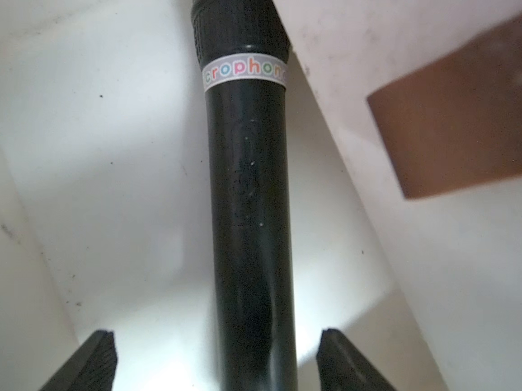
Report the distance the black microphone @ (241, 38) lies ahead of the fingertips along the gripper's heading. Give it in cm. 6.6 centimeters.
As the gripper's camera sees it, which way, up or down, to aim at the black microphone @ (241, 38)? Up.
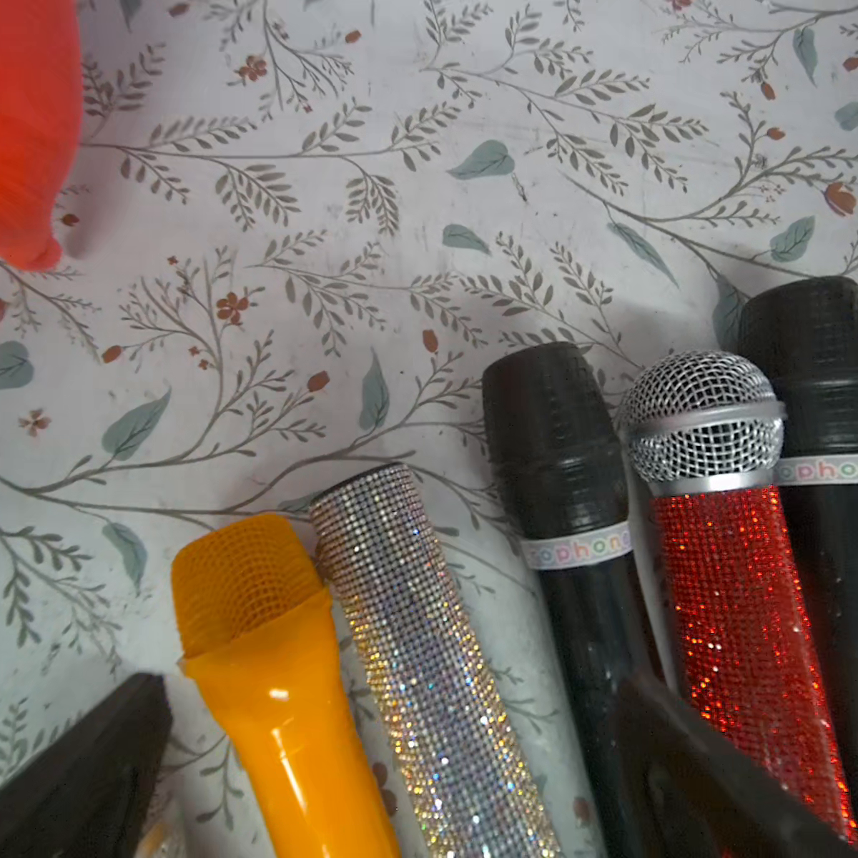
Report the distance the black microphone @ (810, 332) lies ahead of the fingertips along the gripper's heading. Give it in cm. 11.6 centimeters.
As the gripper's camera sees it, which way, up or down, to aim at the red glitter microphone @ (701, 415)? Up.
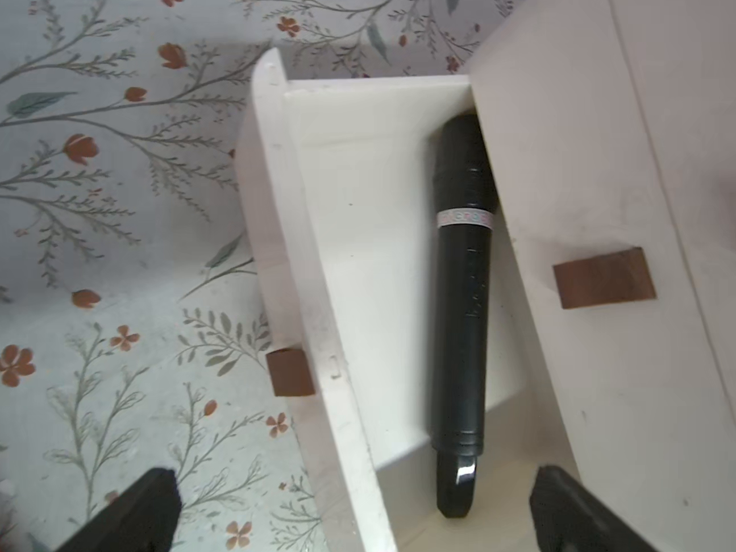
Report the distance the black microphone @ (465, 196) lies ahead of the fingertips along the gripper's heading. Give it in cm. 16.8 centimeters.
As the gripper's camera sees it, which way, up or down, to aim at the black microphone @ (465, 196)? Up.
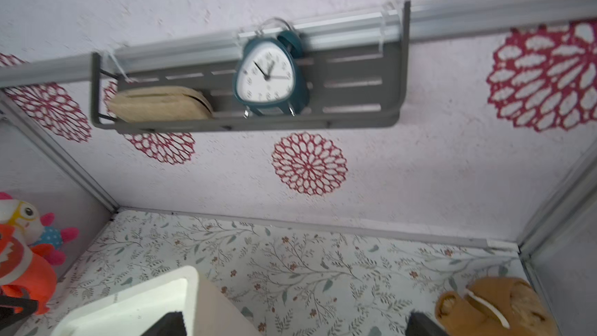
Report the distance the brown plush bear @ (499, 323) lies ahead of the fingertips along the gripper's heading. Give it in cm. 15.8 centimeters.
